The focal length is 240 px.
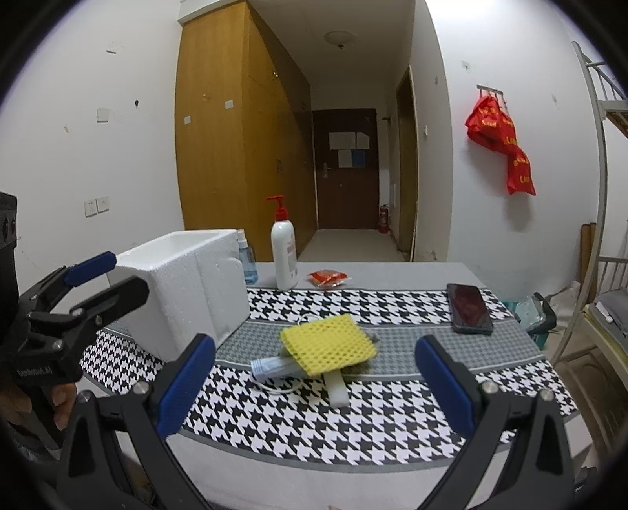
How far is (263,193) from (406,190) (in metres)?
1.743

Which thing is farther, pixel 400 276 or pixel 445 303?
pixel 400 276

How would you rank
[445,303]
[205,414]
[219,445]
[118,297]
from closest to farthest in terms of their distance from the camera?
1. [118,297]
2. [219,445]
3. [205,414]
4. [445,303]

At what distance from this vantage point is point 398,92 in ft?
6.813

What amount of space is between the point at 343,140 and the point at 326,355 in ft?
12.882

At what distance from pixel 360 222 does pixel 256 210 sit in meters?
2.631

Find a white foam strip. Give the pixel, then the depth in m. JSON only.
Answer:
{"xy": [336, 387], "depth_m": 0.260}

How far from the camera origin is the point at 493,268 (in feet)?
4.145

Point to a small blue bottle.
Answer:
[246, 263]

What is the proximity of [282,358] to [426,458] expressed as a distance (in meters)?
0.199

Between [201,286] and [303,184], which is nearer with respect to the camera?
[201,286]

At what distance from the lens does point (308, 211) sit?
3467mm

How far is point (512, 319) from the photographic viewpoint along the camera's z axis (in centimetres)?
33.5

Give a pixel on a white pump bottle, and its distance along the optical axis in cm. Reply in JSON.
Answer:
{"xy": [285, 255], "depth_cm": 48.9}

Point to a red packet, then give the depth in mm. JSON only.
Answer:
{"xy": [328, 277], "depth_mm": 510}

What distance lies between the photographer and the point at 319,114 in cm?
338.7

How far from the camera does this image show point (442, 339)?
327mm

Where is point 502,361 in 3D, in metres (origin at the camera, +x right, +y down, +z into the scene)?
(0.277, 0.139, 0.254)

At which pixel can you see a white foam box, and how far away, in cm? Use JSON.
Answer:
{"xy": [185, 286], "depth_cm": 27.3}

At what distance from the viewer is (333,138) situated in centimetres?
351.4

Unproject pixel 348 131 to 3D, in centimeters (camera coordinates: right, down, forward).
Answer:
(55.1, -220.1, 342.5)

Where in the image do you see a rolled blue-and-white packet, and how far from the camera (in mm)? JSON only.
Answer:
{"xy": [275, 367], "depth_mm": 262}

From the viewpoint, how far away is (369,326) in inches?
15.10
